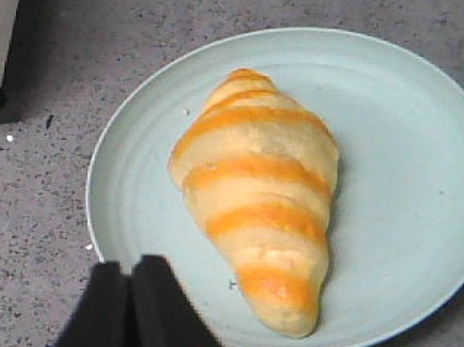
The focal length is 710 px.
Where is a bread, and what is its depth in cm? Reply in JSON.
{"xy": [253, 166], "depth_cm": 33.4}
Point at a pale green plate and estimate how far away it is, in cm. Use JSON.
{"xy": [418, 200], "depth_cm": 35.0}
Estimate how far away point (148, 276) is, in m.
0.10
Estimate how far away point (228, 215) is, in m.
0.33
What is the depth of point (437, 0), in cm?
44.1
